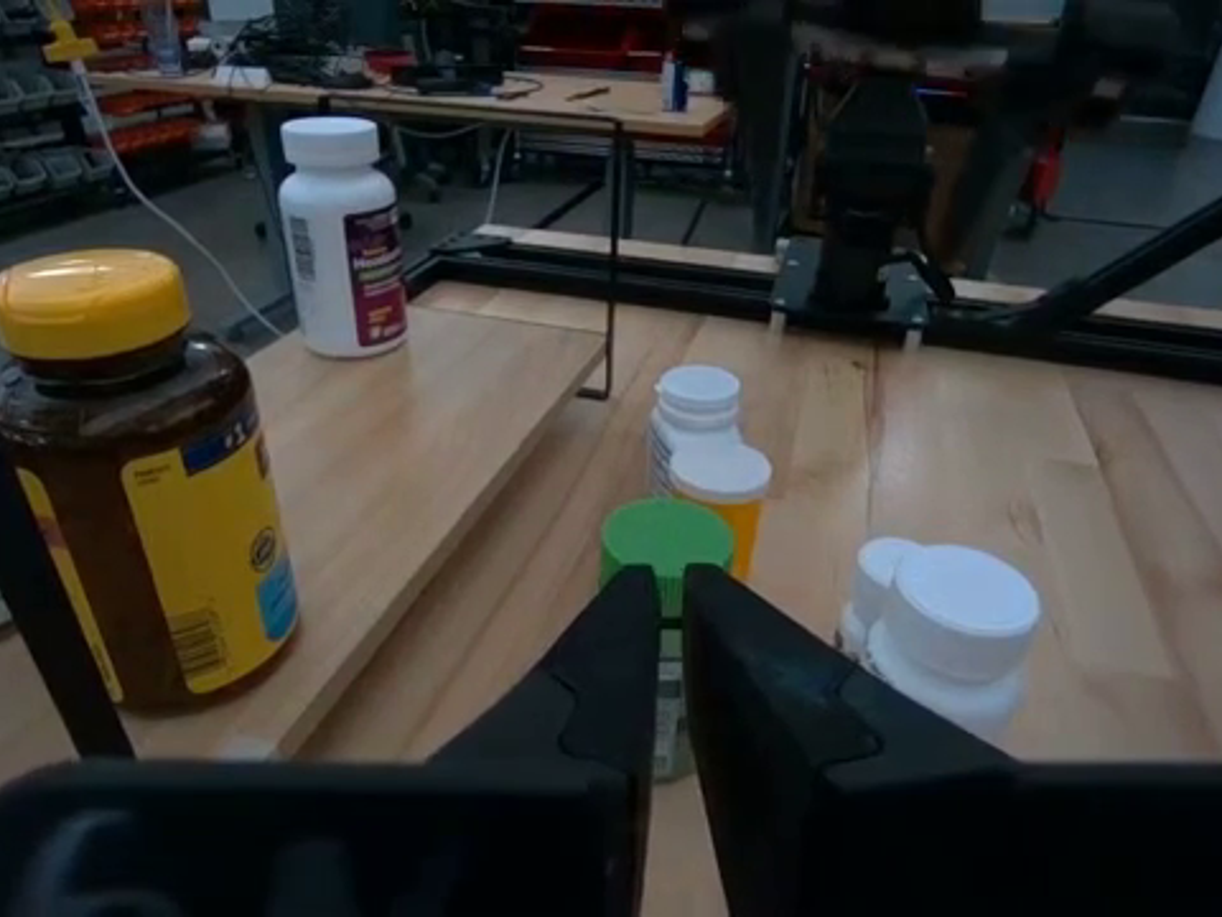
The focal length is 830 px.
### Suppose the arm on whichever side of the frame is closer handles the small white bottle at (x=337, y=194). Is that the left-side arm?
yes

### If you faced the camera, which of your ears, left or right, would be nearer to the small white bottle at (x=337, y=194)?
right

